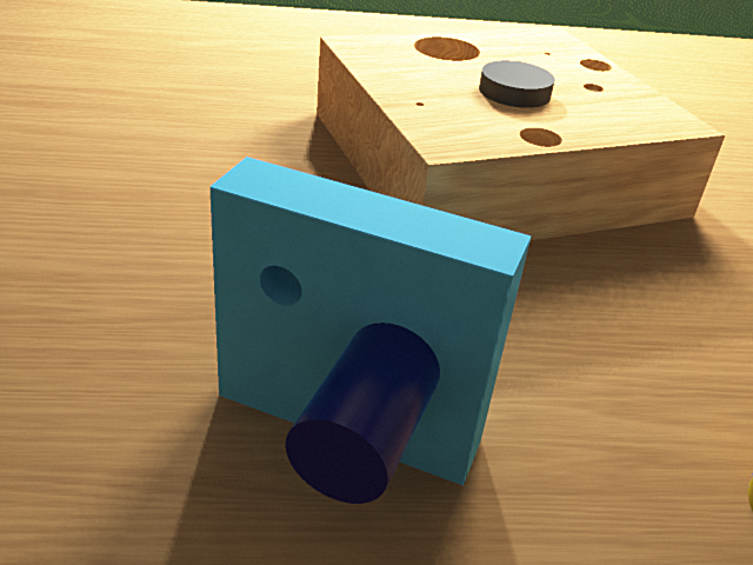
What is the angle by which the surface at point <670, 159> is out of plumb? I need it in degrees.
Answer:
0
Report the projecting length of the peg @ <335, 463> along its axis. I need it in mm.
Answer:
51
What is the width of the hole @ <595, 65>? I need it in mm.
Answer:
22
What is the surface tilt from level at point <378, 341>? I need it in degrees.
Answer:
12
